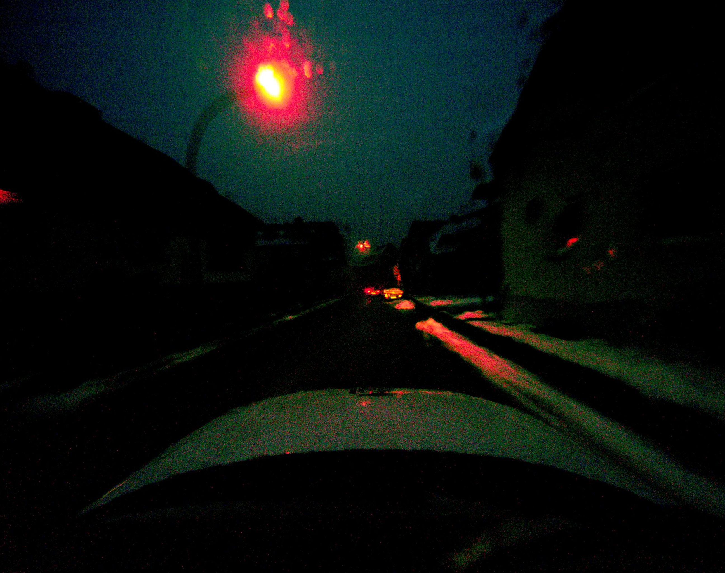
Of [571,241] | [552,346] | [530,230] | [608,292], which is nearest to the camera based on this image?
[552,346]

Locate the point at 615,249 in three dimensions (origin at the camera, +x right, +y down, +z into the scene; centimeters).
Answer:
(518, -73, 567)

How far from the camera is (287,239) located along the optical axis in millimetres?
35869

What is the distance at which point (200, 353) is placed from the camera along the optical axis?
6.20 metres

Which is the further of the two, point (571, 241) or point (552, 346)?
point (571, 241)

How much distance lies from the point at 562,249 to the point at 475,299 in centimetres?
1050

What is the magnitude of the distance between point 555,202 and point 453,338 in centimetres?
441

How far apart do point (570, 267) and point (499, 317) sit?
331cm

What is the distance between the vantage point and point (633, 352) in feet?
15.7

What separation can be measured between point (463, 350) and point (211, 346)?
6.01m

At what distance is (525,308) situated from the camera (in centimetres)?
829

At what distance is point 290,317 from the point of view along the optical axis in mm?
12454

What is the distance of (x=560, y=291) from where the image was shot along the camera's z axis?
23.1 feet

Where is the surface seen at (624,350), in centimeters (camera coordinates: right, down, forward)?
(468, 118, 494)

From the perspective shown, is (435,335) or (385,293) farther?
(385,293)

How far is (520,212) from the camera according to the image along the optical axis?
27.0 ft

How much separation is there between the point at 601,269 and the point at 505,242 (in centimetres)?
322

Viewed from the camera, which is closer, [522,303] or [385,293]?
[522,303]

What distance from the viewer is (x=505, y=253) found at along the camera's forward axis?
901cm

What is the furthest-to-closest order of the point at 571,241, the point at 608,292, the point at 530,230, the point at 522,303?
the point at 522,303 > the point at 530,230 > the point at 571,241 > the point at 608,292

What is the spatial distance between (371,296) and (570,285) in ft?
89.7

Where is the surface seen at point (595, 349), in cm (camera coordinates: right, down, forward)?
(417, 117, 497)

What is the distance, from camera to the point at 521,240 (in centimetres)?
826
